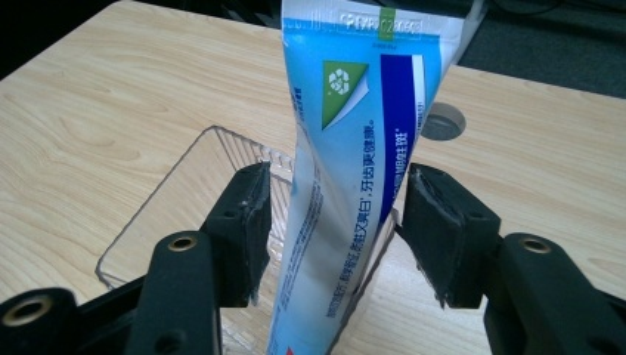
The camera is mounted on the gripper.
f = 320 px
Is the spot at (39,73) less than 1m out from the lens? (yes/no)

Yes

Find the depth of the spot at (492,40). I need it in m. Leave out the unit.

1.314

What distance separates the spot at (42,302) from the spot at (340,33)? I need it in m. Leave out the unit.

0.082

